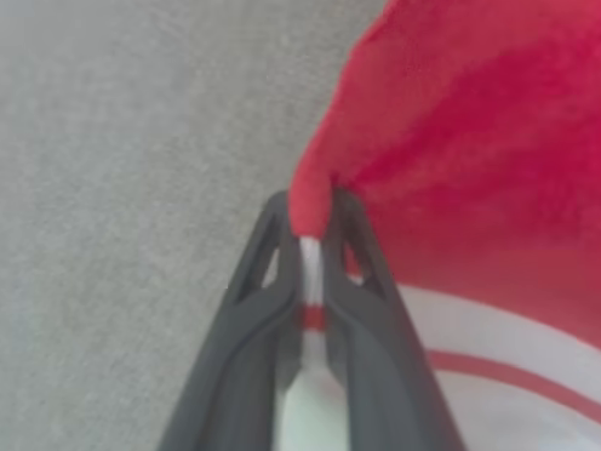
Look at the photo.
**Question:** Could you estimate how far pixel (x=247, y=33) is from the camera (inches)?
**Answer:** 8.5

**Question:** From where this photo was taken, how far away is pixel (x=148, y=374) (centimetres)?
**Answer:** 24.2

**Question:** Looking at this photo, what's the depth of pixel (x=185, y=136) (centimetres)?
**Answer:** 22.8

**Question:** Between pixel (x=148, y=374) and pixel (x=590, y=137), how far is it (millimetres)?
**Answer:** 182

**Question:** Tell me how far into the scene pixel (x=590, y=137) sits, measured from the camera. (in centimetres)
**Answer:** 15.8

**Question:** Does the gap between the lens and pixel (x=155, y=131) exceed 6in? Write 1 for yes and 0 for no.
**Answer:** 1

